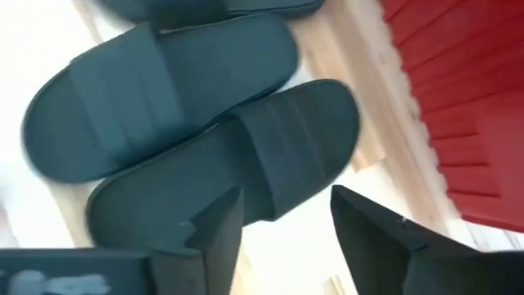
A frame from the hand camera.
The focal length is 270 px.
- What lateral and vertical jog brings the TCP onto the line toward the strap near 123,83? [centimeters]
- Left 11.1 cm, then up 3.3 cm
- How far should the end effector advance along its axis to be level with the strap near 123,83? [centimeters]
- Approx. 9.8 cm
